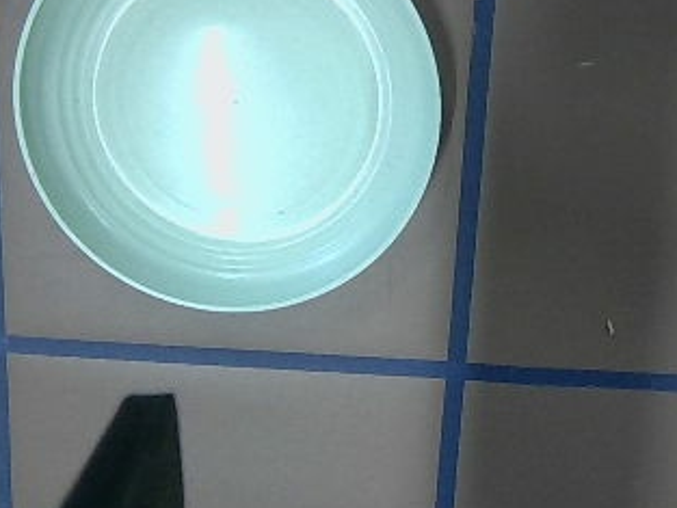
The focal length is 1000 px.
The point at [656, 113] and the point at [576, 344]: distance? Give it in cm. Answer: 12.4
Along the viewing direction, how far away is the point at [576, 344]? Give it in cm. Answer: 50.8
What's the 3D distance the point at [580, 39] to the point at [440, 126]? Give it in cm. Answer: 8.0
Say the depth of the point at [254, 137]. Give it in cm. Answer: 49.3
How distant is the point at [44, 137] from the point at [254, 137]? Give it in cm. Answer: 10.1
